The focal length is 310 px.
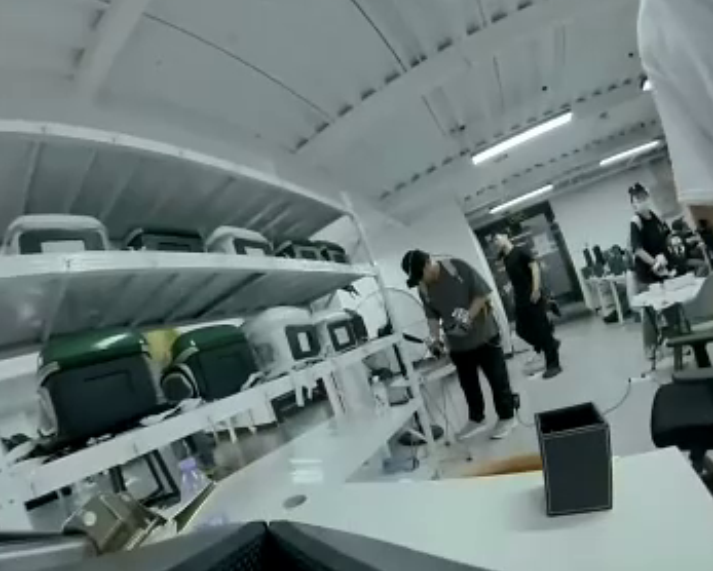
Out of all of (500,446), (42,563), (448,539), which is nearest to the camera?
(42,563)

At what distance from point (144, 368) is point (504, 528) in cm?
81.0

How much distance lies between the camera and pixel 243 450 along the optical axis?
10.427 ft

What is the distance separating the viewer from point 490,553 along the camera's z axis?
0.962 ft

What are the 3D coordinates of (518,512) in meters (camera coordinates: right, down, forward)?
(0.249, 0.294, 0.357)

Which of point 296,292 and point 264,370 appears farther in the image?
point 296,292

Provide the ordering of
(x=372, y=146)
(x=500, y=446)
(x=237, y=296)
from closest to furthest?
1. (x=237, y=296)
2. (x=500, y=446)
3. (x=372, y=146)

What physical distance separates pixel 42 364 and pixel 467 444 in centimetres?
254.6

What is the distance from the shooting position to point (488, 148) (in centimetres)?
332.6

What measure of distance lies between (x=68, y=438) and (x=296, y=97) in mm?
2503

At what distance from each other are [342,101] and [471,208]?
3699 millimetres

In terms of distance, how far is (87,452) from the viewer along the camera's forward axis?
0.365 m

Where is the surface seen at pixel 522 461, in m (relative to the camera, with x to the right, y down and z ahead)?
(0.370, 0.340, 0.577)

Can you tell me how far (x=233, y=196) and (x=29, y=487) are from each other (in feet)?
4.166

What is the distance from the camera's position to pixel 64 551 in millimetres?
68

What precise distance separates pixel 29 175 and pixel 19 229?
0.225 m

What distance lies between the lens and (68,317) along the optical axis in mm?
709

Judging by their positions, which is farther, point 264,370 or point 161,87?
point 161,87

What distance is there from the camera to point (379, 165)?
11.905 feet

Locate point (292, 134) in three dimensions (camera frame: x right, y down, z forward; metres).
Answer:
(-0.481, -1.295, 2.600)

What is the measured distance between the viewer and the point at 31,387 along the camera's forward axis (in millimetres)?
2634

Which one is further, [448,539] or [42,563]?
[448,539]

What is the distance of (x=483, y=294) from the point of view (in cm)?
223.6
